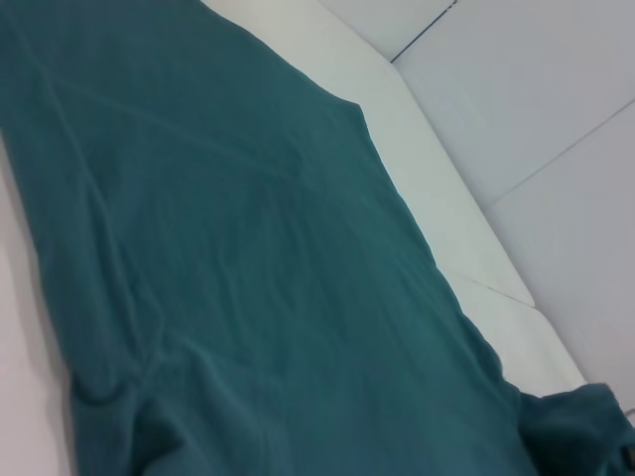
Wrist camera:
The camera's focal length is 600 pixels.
what's the gap in depth from the surface at (306, 295) to the surface at (178, 44)
Give it in cm. -> 9.7 centimeters.
Is the hem @ (388, 205) nearer than 100 centimeters to the camera or not? Reply YES or NO. -> YES.
Compare the depth of the surface at (479, 402) and the surface at (17, 344). Which is farther? -> The surface at (479, 402).
What is the depth value of the surface at (380, 24), in cm? -> 111.1 centimeters.
dist the surface at (307, 76) to the hem @ (388, 205), in cm? -> 19.0 centimeters.
Tell me if the surface at (307, 76) is nearer to the camera than 200 centimeters. Reply YES or NO. -> YES.
Find the depth of the surface at (268, 375). Give it in cm. -> 33.2 centimeters.
